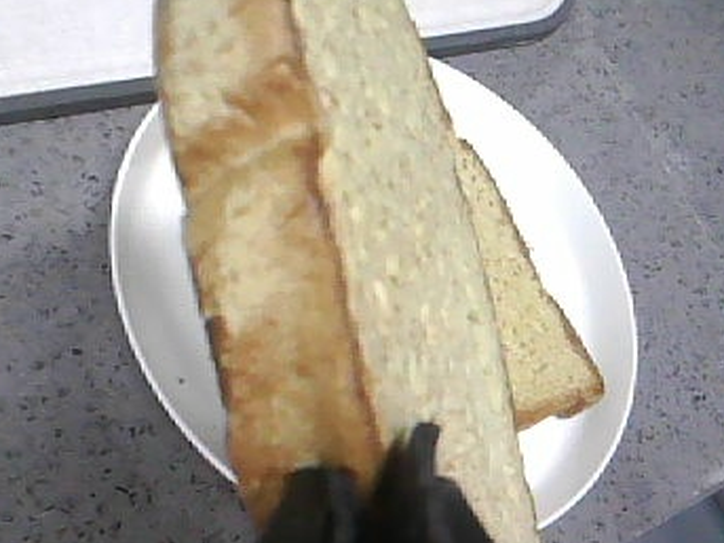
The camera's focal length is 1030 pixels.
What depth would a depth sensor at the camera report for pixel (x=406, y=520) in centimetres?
~10.8cm.
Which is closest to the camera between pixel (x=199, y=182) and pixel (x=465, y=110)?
Pixel (x=199, y=182).
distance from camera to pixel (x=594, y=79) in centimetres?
~44.7cm.
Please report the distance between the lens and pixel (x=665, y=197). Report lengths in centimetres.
~43.2cm.
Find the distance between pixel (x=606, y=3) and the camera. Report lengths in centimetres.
~47.3cm.
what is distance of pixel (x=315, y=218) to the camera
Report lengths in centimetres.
~11.7cm.
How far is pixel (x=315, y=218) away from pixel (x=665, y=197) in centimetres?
~34.2cm.
